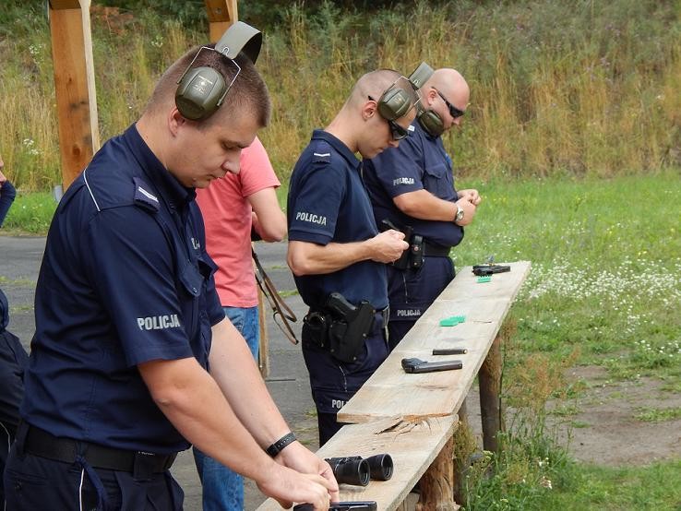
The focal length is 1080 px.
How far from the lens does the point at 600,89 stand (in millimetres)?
17109

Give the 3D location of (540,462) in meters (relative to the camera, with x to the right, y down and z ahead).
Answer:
(1.03, 1.07, 5.55)

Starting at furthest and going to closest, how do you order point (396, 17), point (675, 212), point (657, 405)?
point (396, 17) > point (675, 212) > point (657, 405)

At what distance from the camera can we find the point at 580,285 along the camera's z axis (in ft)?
31.4

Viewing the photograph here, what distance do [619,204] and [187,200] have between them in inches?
437

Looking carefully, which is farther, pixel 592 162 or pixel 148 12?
pixel 148 12

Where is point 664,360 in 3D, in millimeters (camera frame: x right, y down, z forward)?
(2379, 768, 7918)

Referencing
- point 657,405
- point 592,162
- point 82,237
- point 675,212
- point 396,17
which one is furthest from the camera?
point 396,17

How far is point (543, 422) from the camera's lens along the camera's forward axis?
560cm

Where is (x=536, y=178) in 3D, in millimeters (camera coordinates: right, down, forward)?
(2869, -1127, 15797)

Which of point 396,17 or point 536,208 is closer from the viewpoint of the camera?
point 536,208

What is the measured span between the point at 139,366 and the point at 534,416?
411 cm

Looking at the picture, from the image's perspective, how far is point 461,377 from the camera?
13.8 feet

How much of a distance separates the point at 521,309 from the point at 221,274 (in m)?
5.06

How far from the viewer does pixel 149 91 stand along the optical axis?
1833 cm

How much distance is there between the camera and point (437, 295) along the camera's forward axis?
5969mm

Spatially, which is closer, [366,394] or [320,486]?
[320,486]

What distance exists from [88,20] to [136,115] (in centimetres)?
1269

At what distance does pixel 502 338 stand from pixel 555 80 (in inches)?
468

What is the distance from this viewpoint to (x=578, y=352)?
5.98 m

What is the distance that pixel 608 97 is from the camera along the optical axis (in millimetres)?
17219

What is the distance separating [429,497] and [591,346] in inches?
174

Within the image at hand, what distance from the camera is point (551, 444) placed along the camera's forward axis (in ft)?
19.0
